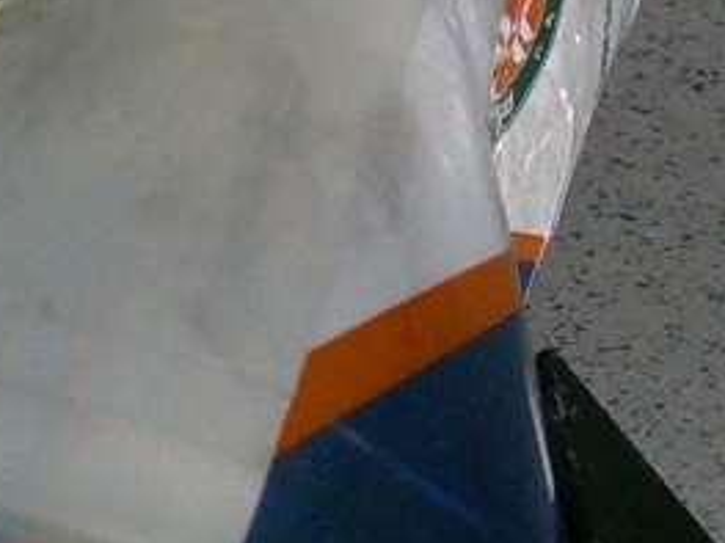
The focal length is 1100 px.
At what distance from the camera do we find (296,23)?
86 millimetres

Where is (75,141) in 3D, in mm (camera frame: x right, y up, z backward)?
(-19, 9, -73)

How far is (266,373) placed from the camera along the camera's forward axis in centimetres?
6.6

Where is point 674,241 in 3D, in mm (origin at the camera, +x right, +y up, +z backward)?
(82, 8, -287)

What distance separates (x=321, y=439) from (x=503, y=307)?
0.071ft

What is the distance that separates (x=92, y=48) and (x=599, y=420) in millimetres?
47

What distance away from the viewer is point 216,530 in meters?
0.063

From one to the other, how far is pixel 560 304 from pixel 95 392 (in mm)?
252

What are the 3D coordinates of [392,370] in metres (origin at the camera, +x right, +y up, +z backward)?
(0.002, -0.006, -0.071)

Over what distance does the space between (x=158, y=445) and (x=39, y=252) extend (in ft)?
0.047

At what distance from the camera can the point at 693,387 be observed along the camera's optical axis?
30.8 centimetres

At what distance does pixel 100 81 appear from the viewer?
7.8 cm

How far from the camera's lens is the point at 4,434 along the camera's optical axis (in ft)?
0.207

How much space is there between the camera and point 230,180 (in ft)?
0.237

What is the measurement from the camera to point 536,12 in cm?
14.5

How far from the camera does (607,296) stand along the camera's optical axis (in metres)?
0.301
